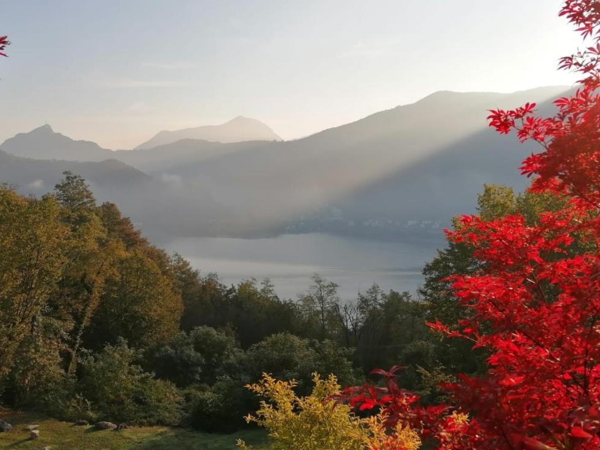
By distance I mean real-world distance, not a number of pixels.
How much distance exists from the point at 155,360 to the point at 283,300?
11244 millimetres

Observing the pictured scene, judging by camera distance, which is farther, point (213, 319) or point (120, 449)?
point (213, 319)

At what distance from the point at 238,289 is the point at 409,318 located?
35.6 ft

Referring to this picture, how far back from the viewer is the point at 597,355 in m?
2.57

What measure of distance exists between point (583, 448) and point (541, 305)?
2.98 ft

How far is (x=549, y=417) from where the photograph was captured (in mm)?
2227

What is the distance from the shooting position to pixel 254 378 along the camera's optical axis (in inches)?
704

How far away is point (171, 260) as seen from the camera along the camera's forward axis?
104 feet

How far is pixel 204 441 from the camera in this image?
14235 mm

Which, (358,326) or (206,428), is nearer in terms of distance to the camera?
(206,428)

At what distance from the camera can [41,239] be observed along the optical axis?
15.6 m

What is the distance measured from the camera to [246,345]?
26986mm

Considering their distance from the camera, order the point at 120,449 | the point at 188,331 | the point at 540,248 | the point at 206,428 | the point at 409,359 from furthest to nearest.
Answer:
1. the point at 188,331
2. the point at 409,359
3. the point at 206,428
4. the point at 120,449
5. the point at 540,248

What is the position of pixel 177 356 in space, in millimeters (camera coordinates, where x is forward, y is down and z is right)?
(20307, 5619, -5207)

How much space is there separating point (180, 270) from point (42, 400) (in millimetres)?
15988

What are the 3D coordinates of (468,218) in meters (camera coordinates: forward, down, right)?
(3.75, -0.05, 1.29)

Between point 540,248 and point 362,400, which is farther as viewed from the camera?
point 540,248

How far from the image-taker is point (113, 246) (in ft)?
68.2

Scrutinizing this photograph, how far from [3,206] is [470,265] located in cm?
1647

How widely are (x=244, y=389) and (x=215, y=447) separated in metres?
3.48

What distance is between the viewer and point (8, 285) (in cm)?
1523

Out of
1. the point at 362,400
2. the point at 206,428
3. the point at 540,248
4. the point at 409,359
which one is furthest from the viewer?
the point at 409,359

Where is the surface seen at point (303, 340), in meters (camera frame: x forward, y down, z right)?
(20.28, 4.87, 0.14)
